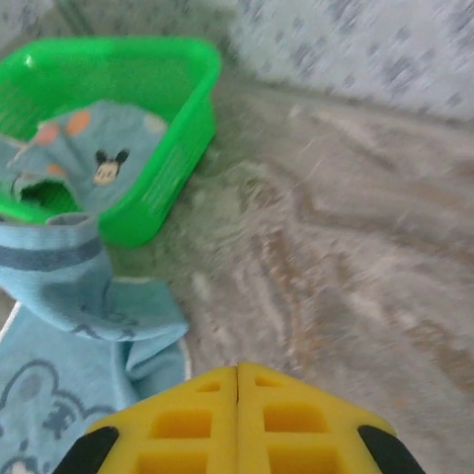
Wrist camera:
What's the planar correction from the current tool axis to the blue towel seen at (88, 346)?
left 0.15 m, then down 0.19 m
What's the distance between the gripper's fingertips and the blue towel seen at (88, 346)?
0.33 m
